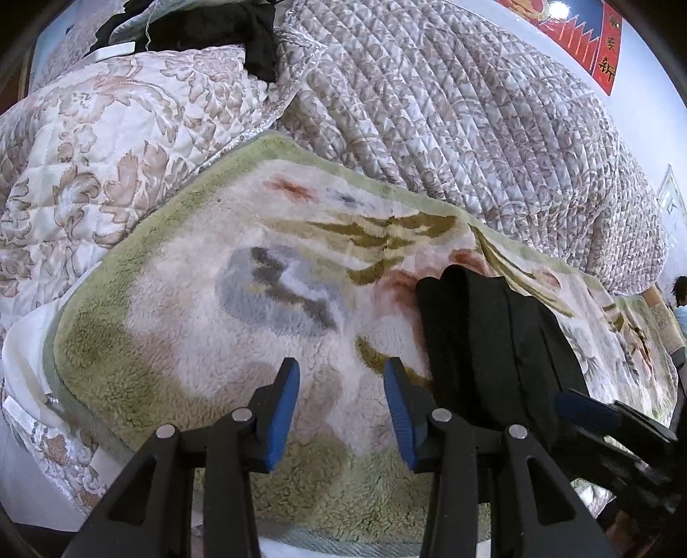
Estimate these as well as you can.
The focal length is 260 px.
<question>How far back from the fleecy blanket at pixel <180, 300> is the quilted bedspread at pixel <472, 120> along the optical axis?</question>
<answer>~238 millimetres</answer>
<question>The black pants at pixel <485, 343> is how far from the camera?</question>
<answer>~166 millimetres</answer>
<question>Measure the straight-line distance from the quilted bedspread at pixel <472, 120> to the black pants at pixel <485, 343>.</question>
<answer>~462 millimetres</answer>
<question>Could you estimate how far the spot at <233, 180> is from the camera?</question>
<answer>~249 millimetres</answer>
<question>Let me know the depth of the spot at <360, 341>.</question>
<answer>~179 millimetres</answer>
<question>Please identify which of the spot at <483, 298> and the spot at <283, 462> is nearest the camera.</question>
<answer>The spot at <283, 462></answer>
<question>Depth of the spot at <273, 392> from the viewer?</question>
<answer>~90 millimetres</answer>
